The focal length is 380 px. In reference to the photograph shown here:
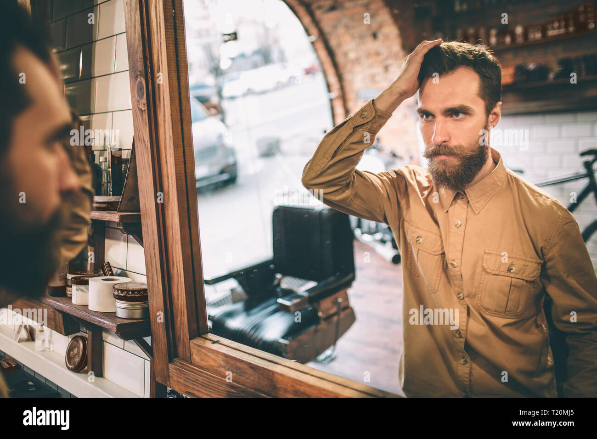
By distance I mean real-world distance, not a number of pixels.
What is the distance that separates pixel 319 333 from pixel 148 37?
1776 mm

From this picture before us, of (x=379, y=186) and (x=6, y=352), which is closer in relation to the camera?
(x=379, y=186)

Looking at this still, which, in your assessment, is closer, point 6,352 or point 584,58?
point 6,352

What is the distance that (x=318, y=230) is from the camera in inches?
96.1

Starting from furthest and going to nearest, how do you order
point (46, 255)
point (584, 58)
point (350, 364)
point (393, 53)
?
point (393, 53) > point (584, 58) > point (350, 364) > point (46, 255)

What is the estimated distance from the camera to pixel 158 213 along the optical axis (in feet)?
4.26

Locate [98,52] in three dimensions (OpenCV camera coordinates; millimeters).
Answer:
(-844, -705, 1602)

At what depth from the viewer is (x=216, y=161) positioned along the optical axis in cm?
570

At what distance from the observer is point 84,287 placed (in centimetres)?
155

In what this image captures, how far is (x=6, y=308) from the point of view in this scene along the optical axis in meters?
2.09

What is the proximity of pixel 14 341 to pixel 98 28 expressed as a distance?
1633 millimetres

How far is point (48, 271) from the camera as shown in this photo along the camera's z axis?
577 mm

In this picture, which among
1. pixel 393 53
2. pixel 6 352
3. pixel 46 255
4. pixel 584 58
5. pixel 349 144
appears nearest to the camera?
pixel 46 255

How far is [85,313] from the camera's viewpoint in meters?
1.45

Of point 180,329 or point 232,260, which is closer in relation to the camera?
point 180,329

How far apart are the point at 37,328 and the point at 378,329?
2453 mm

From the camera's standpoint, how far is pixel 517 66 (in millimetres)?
4223

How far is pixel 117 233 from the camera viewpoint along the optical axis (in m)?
1.65

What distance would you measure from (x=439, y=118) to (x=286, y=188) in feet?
15.1

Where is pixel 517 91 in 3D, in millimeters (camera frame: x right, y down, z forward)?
(2453, -1431, 4254)

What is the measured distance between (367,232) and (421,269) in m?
3.64

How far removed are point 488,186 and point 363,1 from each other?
4.25 metres
